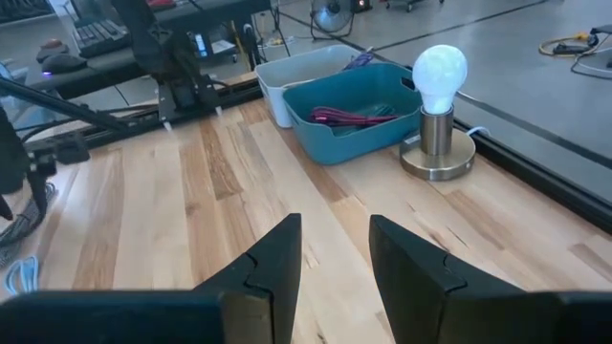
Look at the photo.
1. What would the coordinates of the white bulb be in the camera's reference frame (x right, y down, z forward), in centimetres?
(14.6, -11.7, 33.7)
